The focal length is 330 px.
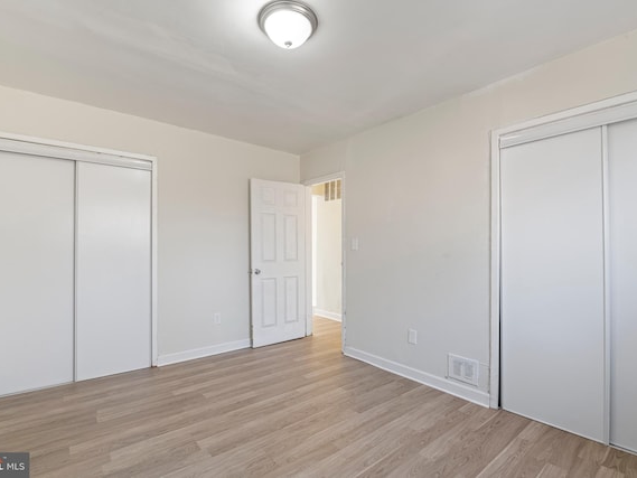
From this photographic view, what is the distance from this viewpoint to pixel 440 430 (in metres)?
2.18

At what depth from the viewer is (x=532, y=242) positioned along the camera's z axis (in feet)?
7.69

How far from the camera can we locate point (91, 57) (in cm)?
211

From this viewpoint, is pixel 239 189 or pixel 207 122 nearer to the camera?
pixel 207 122

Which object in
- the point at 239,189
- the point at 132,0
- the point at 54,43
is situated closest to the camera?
the point at 132,0

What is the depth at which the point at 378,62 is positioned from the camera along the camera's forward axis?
7.24ft

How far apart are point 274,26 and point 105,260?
2523mm

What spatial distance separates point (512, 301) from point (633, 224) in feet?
2.73

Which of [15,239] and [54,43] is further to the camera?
[15,239]

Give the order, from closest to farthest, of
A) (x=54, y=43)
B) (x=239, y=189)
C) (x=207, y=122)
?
(x=54, y=43) → (x=207, y=122) → (x=239, y=189)

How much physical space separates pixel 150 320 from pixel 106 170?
149cm

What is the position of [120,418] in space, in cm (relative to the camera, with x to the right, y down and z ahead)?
(-139, 125, 227)

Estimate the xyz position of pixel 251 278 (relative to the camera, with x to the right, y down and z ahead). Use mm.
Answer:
(-805, 469, 3920)

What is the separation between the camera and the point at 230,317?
12.4 feet

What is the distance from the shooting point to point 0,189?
2.53 metres

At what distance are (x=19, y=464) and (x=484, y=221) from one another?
3331mm

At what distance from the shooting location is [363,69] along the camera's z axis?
7.56ft

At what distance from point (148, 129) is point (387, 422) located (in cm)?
333

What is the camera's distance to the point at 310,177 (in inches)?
168

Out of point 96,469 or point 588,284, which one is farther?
point 588,284

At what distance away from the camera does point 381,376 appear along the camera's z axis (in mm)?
3086

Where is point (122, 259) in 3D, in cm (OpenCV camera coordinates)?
(-186, 19, 308)

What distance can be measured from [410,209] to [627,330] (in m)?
1.67
